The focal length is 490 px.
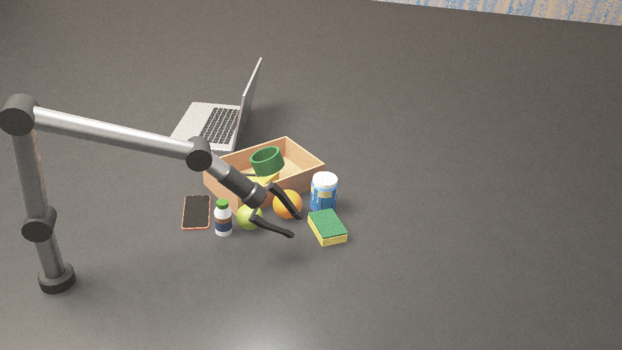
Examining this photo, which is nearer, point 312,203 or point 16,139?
point 16,139

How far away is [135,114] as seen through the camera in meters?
1.81

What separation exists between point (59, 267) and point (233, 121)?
856 mm

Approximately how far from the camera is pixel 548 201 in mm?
1494

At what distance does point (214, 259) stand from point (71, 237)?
1.230 ft

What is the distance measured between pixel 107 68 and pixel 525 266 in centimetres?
184.0

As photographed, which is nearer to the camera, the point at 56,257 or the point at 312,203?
the point at 56,257

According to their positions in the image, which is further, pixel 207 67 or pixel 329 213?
pixel 207 67

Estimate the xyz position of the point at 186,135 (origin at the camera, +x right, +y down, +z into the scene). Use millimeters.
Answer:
(-427, -134, 1672)

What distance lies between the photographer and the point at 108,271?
114.5cm

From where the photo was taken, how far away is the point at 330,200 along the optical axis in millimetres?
1344

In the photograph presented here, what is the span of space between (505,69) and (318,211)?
159.8cm

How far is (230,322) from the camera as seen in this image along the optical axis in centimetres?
104.3

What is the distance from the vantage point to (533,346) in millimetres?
1038

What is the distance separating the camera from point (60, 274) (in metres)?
1.07

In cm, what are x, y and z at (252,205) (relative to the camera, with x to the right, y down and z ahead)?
(-13.4, 6.9, 111.3)

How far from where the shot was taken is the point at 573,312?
1.12 metres
